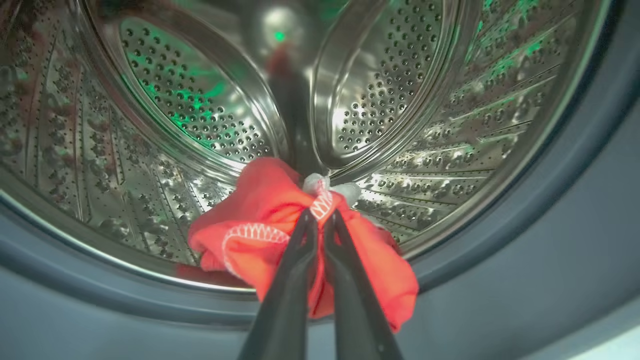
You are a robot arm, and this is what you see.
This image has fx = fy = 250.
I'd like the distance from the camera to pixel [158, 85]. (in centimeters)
The depth is 33.4 cm.

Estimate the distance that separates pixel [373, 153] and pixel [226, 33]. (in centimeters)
About 27.2 cm, straight-line.

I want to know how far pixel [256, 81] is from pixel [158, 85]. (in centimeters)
13.8 cm or so.

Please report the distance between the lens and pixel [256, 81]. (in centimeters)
I'd say 34.7 cm.

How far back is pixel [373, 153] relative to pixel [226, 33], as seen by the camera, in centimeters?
Pixel [373, 153] sits 9.8 cm further back.

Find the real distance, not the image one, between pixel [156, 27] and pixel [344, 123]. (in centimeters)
~28.6 cm

